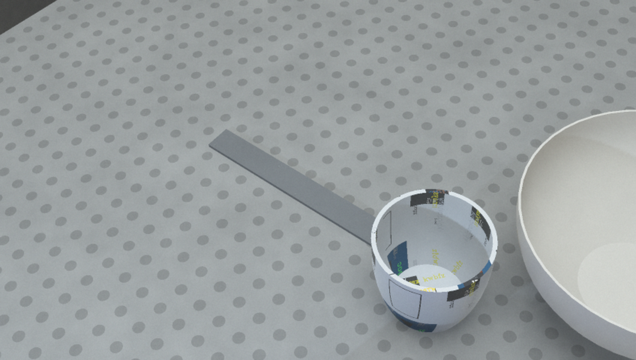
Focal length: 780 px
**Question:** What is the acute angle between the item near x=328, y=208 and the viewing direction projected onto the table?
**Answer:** 47 deg

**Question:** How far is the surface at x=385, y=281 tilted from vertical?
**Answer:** 2 deg

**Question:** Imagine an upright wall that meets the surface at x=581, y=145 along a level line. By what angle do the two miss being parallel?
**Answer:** 14 deg

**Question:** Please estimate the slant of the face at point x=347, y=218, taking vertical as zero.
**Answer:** 90 deg

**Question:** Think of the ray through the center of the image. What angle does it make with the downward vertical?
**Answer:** 39 deg

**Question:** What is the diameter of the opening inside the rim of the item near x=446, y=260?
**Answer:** 2.8 inches

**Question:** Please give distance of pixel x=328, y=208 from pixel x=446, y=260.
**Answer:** 3.9 inches

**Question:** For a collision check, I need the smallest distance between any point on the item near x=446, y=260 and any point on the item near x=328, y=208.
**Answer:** 0.6 inches

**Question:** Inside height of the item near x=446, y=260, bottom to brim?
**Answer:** 2.7 inches

